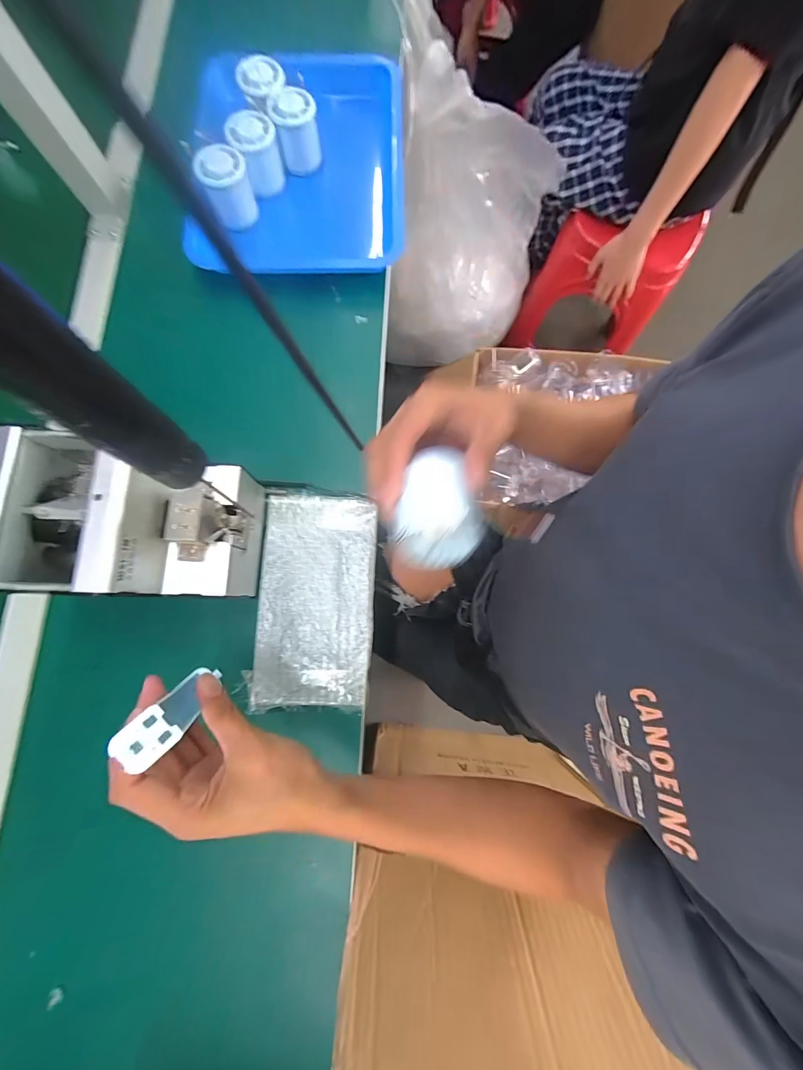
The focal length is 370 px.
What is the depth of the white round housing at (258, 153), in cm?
45.1
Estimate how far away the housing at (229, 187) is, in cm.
44.1
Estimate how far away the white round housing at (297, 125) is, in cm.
45.7
